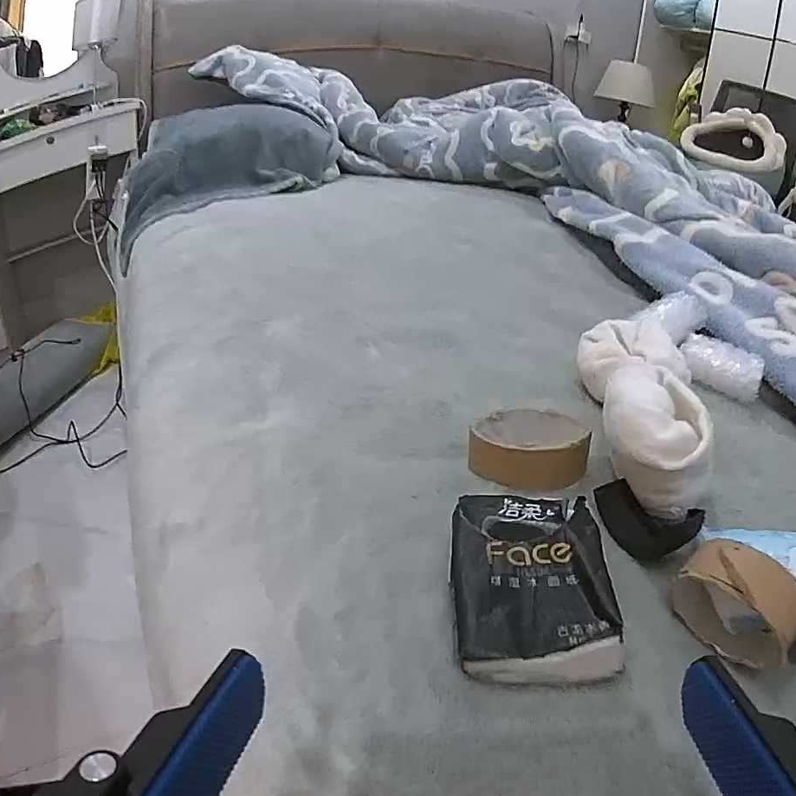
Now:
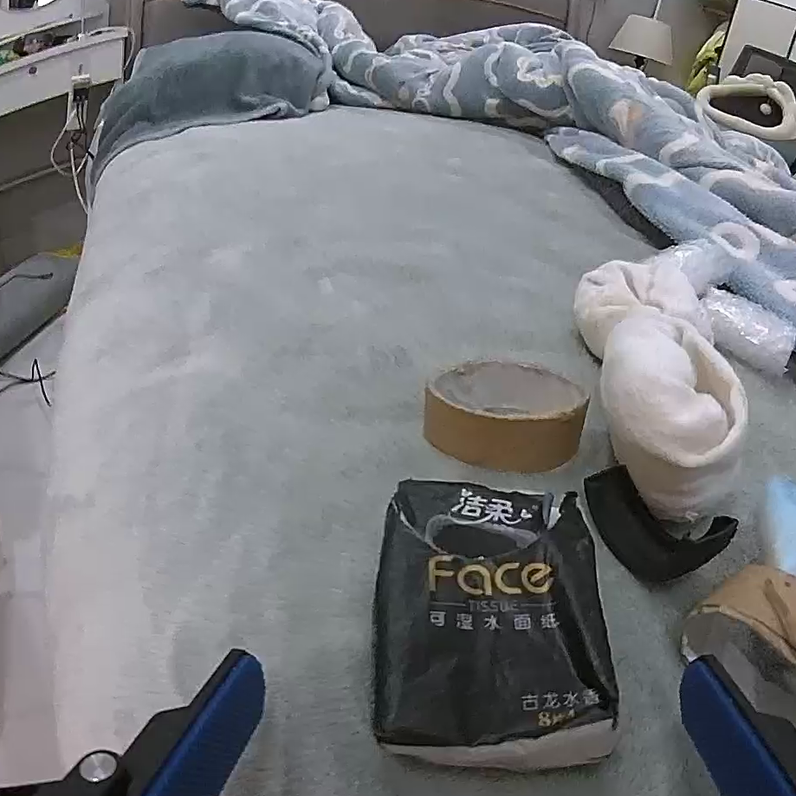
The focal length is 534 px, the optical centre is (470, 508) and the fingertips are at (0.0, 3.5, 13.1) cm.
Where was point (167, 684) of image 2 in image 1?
[296, 649]
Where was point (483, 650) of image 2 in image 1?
[528, 599]
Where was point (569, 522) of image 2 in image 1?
[581, 516]
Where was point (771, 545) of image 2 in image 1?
[736, 530]
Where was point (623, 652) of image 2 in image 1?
[628, 606]
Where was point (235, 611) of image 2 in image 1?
[343, 592]
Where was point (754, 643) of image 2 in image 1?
[716, 587]
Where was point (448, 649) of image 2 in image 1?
[504, 599]
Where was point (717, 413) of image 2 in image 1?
[689, 431]
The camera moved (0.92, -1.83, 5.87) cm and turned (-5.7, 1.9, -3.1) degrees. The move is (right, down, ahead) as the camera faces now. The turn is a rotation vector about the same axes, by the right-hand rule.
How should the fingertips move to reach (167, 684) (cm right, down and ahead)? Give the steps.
Match in image 1: (296, 649)
Lens distortion: too large to triangulate
Depth ≈ 11.7 cm
Right of the camera ≈ -7.9 cm
Down from the camera ≈ 4.6 cm
From the fingertips = (right, down, depth) - fingertips = (-7.9, 4.6, 11.7) - (0.0, 3.5, 13.1) = (-7.9, 1.1, -1.4) cm
Between the fingers? no
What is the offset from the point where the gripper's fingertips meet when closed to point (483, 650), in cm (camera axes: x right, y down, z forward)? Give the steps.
Match in image 1: (528, 599)
Lens distortion: small
Corrected for the turn = (528, 599) rotated by (5.7, -1.9, 3.1) degrees = (506, 547)
Disparity in y = 547 - 650 = -103 px
Pixels from centre = 547 - 508 = 39 px
Depth = (focal length · move down - pixels from centre · move ahead) / disparity = (534 · (-1.83) - 39 · 5.87) / (-103) = (-977.22 - 228.93) / (-103) = -1206.15 / (-103) = 11.7 cm
Right of the camera = (x - centre x) · depth / focal length = (483 - 470) · 11.7 / 534 = 0.3 cm
Down from the camera = (y - centre y) · depth / focal length = (650 - 508) · 11.7 / 534 = 3.1 cm
From the fingertips = (right, down, depth) - fingertips = (0.3, 3.1, 11.7) - (0.0, 3.5, 13.1) = (0.3, -0.4, -1.4) cm
Between the fingers? yes
